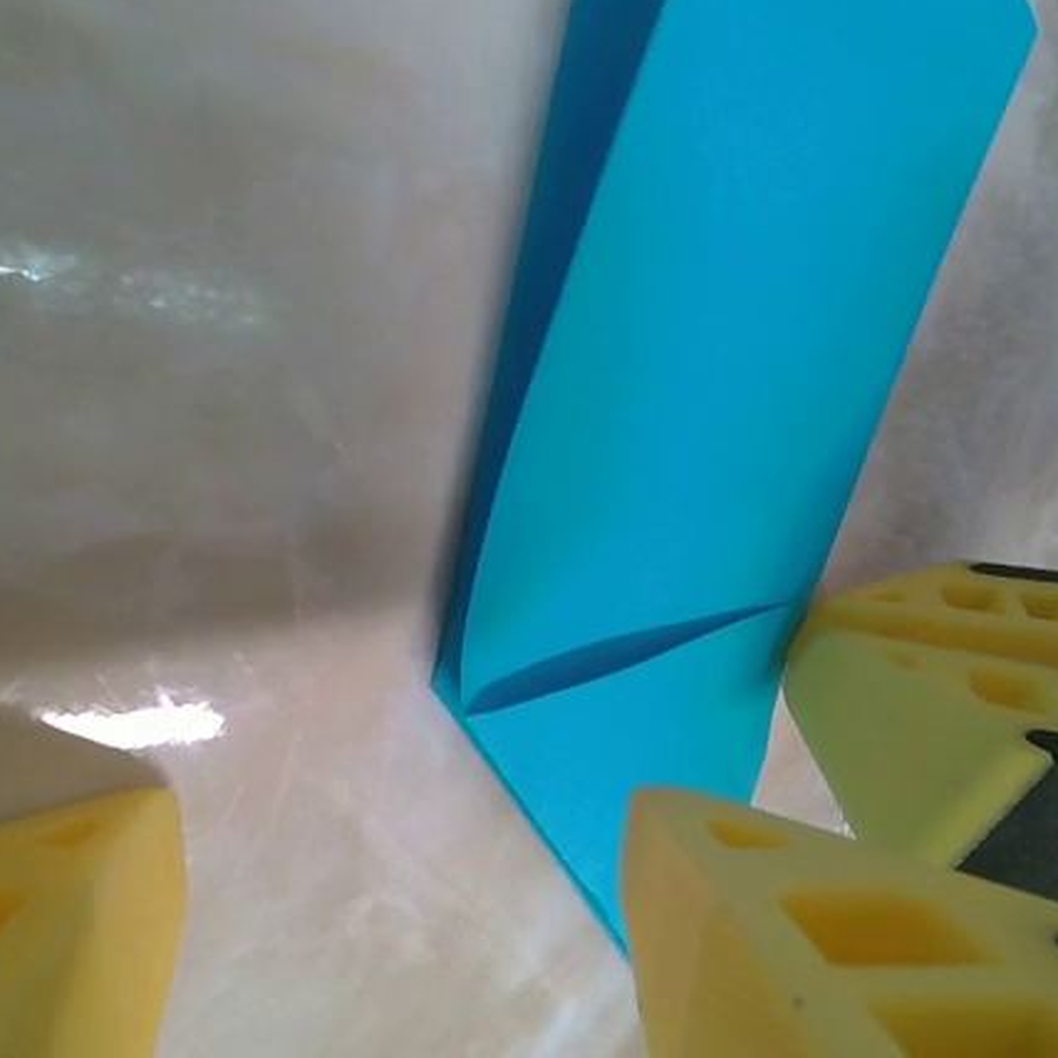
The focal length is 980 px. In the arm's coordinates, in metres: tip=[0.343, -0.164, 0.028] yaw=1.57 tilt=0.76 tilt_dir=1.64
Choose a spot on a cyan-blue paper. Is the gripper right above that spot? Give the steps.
Cyan-blue paper: at (794, 53)
Spot straight below the gripper: (309, 754)
Gap right in the image ≈ 0.072 m
Gap up in the image ≈ 0.068 m
Image right, in the arm's axes = (cos(yaw), sin(yaw)) = (cos(1.57), sin(1.57)) = (0.001, 1.000)
Image up, in the arm's axes = (-sin(yaw), cos(yaw)) = (-1.000, 0.001)
Move = gap right * image right + gap up * image up = 0.072 * (0.001, 1.000) + 0.068 * (-1.000, 0.001) = (-0.068, 0.072) m
Target = tip + move = (0.343, -0.164) + (-0.068, 0.072) = (0.275, -0.092) m
Distance to move = sqrt((-0.068)^2 + 0.072^2) = 0.099 m
Lined up (within 0.02 m)? 0.099 >= 0.02, so no
